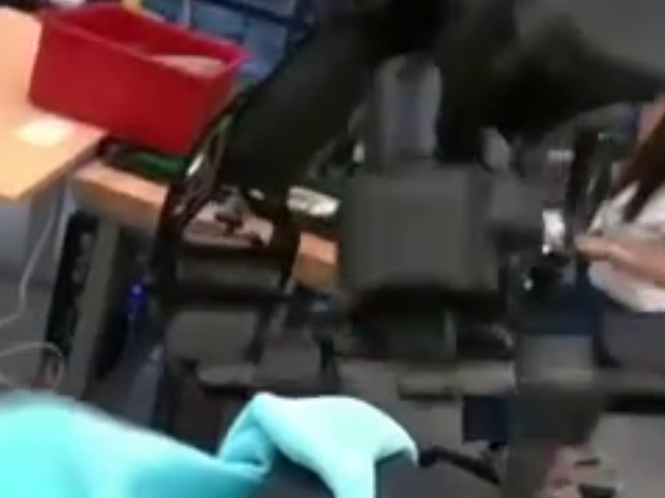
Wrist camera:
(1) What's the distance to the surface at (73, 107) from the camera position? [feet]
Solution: 7.3
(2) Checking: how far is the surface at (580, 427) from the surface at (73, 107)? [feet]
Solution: 6.8
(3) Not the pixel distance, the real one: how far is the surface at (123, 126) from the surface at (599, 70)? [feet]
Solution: 6.7
